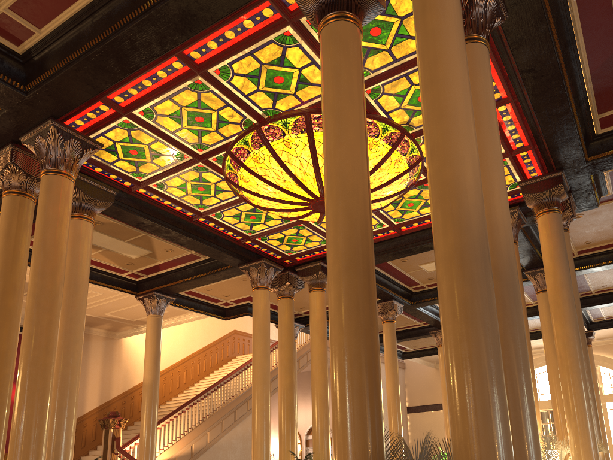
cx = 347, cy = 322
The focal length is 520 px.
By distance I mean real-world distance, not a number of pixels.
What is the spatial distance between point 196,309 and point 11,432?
8.52 metres

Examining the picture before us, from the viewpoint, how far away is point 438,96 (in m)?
3.51

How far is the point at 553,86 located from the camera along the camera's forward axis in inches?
232

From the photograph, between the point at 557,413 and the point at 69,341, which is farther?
the point at 557,413

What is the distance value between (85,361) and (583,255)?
14243mm

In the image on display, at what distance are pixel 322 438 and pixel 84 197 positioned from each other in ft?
19.1

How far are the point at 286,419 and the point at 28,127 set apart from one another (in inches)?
261

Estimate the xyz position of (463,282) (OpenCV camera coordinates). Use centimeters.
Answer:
(70, -25, 316)

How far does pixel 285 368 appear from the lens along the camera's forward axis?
1079 centimetres

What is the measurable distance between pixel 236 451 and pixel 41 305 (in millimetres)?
10684

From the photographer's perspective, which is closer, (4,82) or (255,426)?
(4,82)

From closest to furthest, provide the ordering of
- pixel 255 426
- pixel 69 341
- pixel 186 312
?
pixel 69 341, pixel 255 426, pixel 186 312

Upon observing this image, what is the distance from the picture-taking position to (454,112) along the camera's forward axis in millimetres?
3452

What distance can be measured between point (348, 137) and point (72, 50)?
10.9ft

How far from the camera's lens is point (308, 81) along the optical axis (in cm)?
601

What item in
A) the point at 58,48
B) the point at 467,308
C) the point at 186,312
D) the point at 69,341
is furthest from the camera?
the point at 186,312

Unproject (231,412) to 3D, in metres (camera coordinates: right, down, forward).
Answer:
(-3.44, 2.70, 15.60)

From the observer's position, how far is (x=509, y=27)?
5.05m

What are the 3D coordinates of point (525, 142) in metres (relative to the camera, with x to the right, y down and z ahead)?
(2.52, -2.58, 7.46)

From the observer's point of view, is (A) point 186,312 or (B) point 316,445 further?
(A) point 186,312

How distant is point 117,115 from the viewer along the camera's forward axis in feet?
20.9

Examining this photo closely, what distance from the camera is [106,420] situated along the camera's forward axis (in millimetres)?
11960

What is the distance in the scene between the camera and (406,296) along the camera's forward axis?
13941mm
